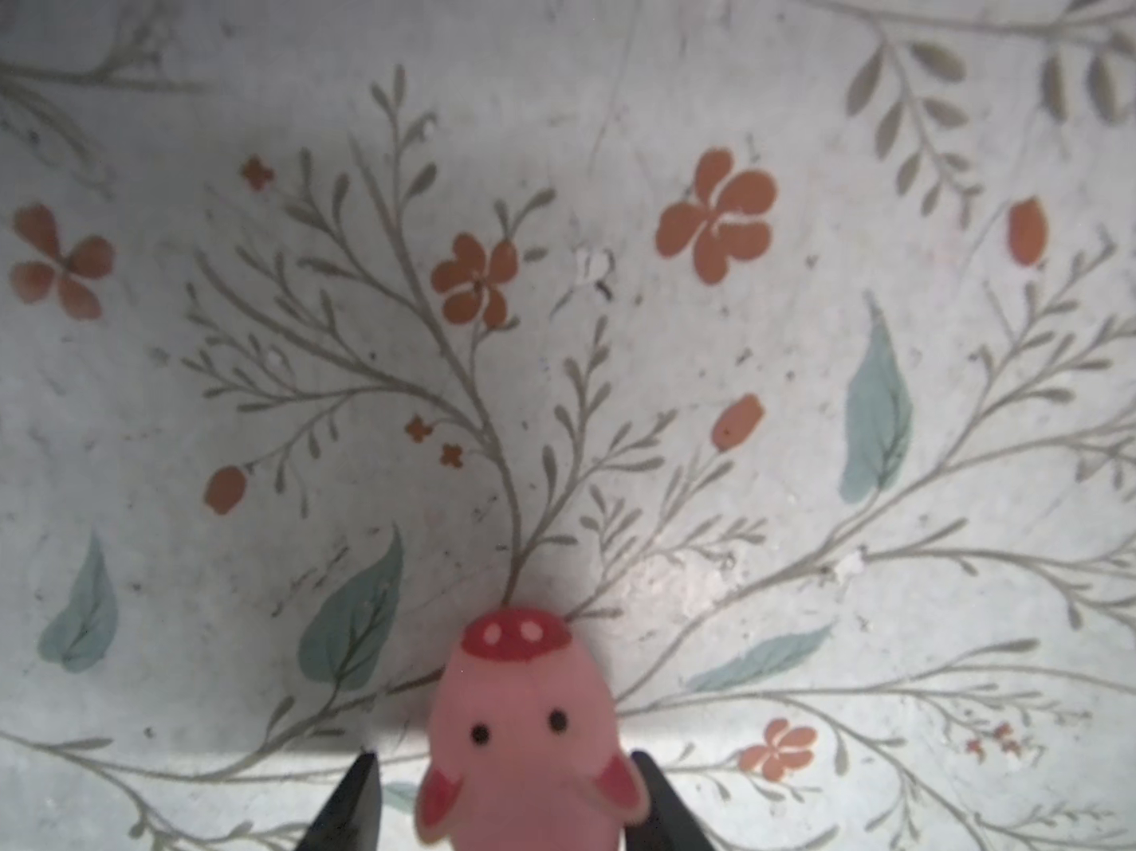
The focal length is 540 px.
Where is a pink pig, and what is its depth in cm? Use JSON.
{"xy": [534, 791], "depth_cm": 7.9}
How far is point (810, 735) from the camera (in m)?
0.109
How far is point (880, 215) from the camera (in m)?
0.079
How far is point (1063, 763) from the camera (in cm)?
11.5
